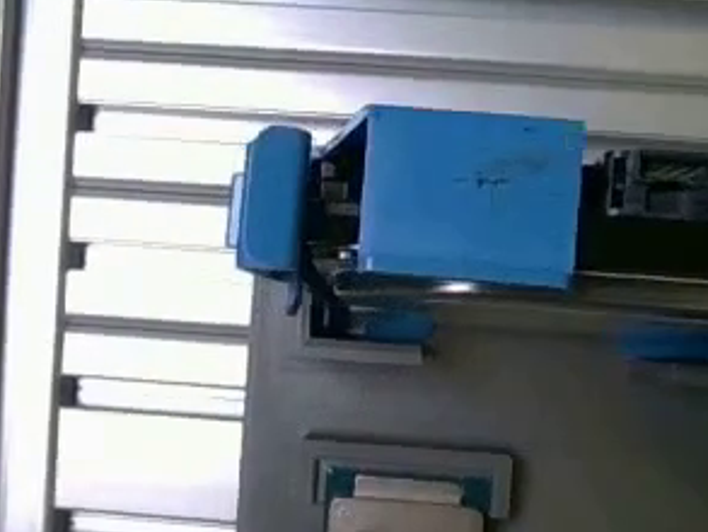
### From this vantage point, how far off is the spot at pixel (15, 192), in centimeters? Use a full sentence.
From where the picture was taken, the spot at pixel (15, 192) is about 27.5 cm away.

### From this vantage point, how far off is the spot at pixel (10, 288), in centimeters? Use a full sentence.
From where the picture was taken, the spot at pixel (10, 288) is about 27.4 cm away.

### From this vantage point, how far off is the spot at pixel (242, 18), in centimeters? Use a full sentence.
From where the picture was taken, the spot at pixel (242, 18) is about 27.6 cm away.

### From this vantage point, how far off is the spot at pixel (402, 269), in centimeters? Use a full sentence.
From where the picture was taken, the spot at pixel (402, 269) is about 11.1 cm away.

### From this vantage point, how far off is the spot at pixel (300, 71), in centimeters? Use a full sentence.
From where the picture was taken, the spot at pixel (300, 71) is about 27.5 cm away.

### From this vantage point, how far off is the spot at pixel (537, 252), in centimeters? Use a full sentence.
From where the picture was taken, the spot at pixel (537, 252) is about 11.0 cm away.

